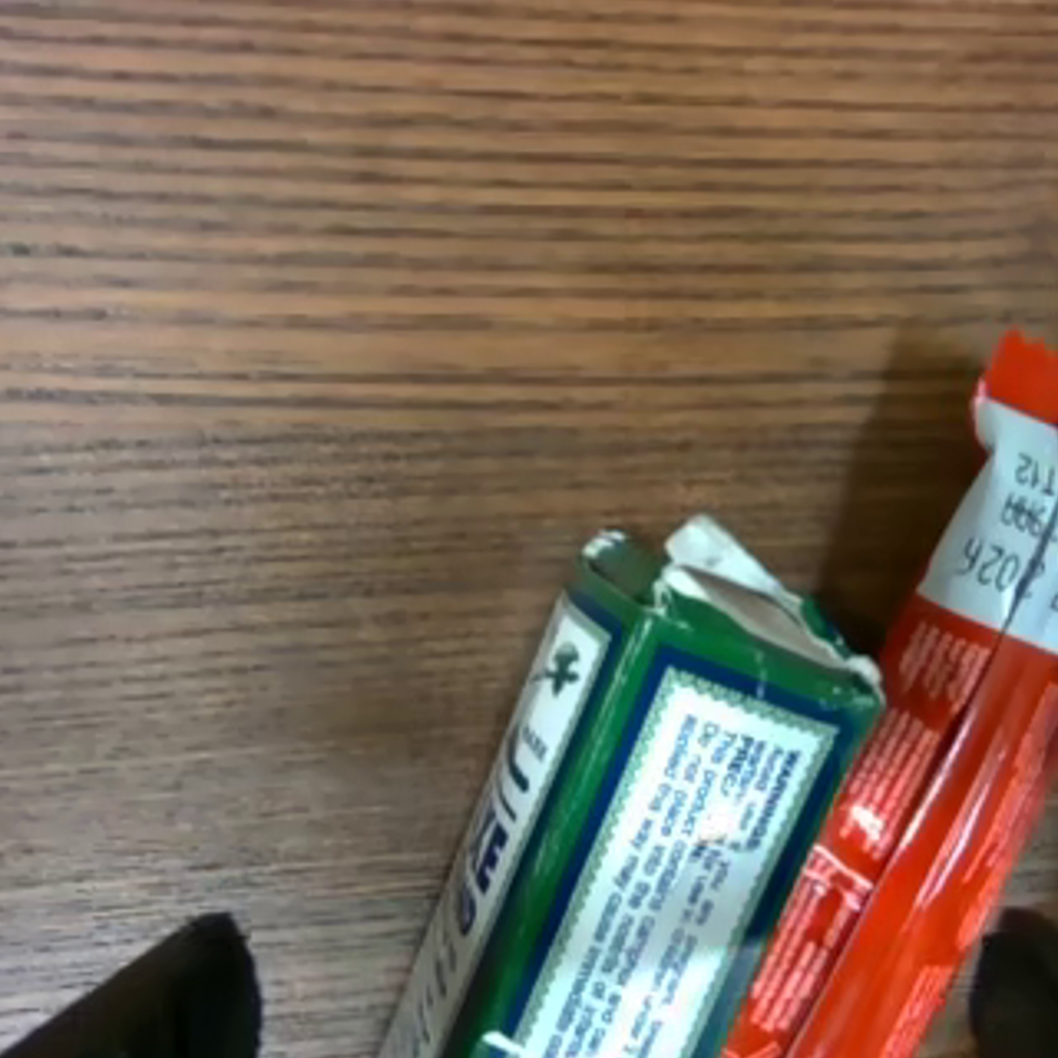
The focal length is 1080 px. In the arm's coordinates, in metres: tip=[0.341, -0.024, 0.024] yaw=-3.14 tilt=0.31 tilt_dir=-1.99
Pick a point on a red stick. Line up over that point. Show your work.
Red stick: pixel (970, 818)
Spot straight below the gripper: (607, 951)
Error right in the image ~ 0.045 m
Error up in the image ~ 0.003 m
Image right, in the arm's axes = (cos(yaw), sin(yaw)) = (cos(-3.14), sin(-3.14)) = (-1.000, -0.002)
Image up, in the arm's axes = (-sin(yaw), cos(yaw)) = (0.002, -1.000)
Move = error right * image right + error up * image up = 0.045 * (-1.000, -0.002) + 0.003 * (0.002, -1.000) = (-0.045, -0.003) m
Goal = tip + move = (0.341, -0.024) + (-0.045, -0.003) = (0.296, -0.027) m
Distance to move = sqrt((-0.045)**2 + (-0.003)**2) = 0.045 m
Lined up before moving (within 0.02 m)? 0.045 >= 0.02, so no
